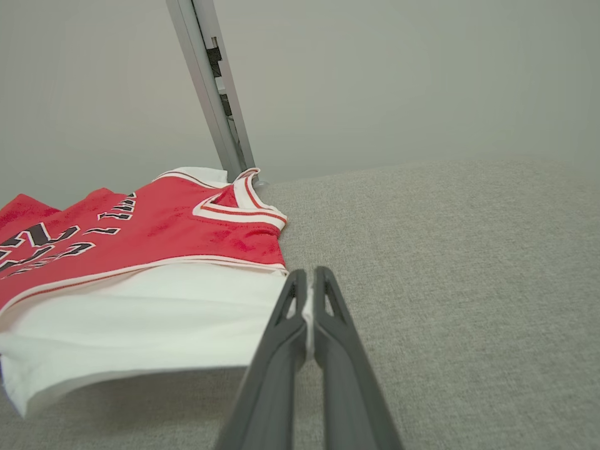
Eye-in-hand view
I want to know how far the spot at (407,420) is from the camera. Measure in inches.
around 5.0 inches
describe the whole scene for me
A red sleeveless jersey with white trim and black lettering lies on a grey fabric surface, with white cloth showing beneath it. Dark gripper jaws reach in from the bottom, their tips near the edge of the clothing. Behind is a plain pale wall or panel with a slotted metal upright standing in front of it.
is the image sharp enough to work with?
Mostly yes, though the gripper fingers up close look a bit soft and the light is flat.
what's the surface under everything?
Grey woven-looking fabric
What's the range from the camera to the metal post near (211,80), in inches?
around 22.4 inches
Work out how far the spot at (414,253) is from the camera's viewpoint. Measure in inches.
around 8.5 inches
